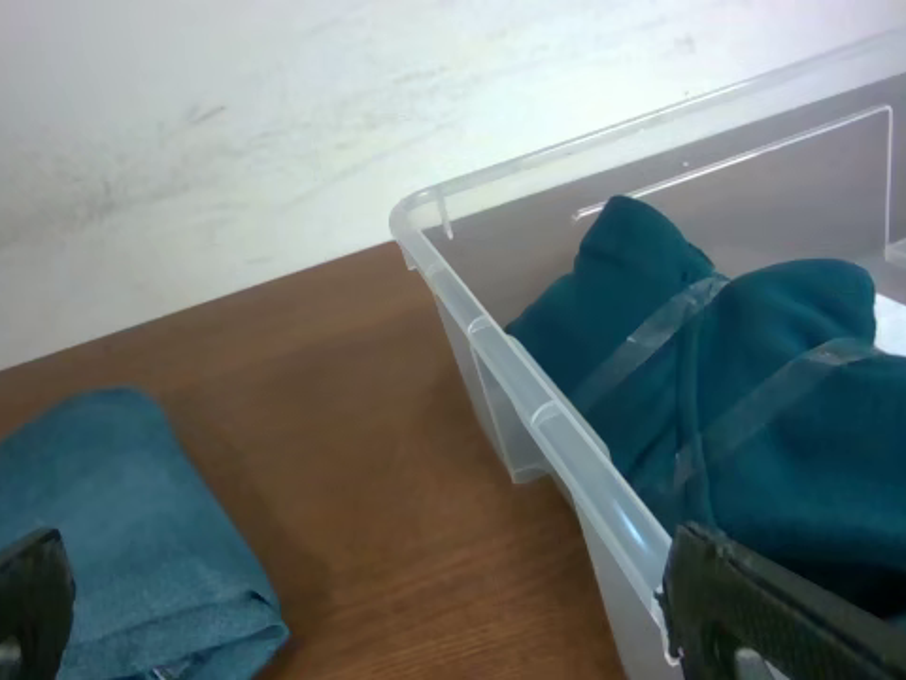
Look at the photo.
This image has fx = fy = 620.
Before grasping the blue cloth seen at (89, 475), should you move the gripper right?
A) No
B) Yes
A
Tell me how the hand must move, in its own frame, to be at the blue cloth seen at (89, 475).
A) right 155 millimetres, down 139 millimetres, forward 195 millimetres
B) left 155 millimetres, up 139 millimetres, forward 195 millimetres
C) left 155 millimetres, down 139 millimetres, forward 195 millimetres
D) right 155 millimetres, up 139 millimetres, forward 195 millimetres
C
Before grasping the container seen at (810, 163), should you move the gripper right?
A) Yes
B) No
A
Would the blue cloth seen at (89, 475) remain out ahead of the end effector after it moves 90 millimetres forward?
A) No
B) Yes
B
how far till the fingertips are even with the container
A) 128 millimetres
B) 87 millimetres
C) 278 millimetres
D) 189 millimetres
C
